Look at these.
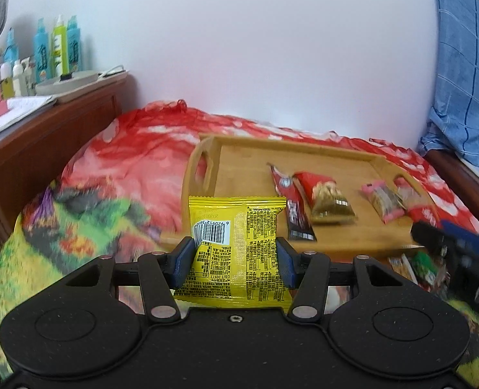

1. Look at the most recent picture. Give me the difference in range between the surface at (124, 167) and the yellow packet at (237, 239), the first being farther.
about 7.9 in
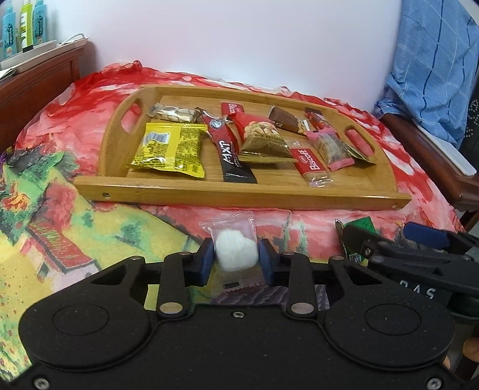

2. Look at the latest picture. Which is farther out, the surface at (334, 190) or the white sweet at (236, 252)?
the surface at (334, 190)
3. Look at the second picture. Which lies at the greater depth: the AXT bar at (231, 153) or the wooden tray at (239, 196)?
the AXT bar
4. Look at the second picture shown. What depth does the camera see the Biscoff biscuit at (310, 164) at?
about 9.9 in
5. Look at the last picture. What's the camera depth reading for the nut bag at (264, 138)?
about 8.9 in
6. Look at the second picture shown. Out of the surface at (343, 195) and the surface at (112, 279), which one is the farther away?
the surface at (343, 195)
